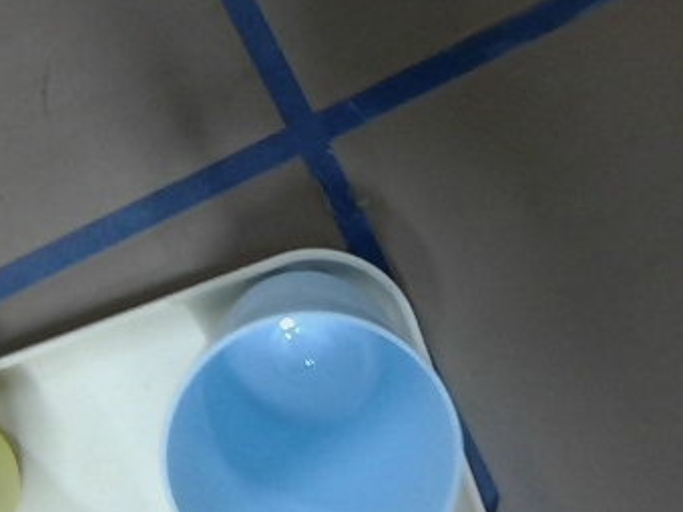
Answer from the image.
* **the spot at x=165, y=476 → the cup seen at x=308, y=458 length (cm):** 6.9
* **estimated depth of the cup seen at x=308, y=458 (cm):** 30.4
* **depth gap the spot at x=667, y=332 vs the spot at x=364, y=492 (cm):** 5.0
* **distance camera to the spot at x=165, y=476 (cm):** 24.5
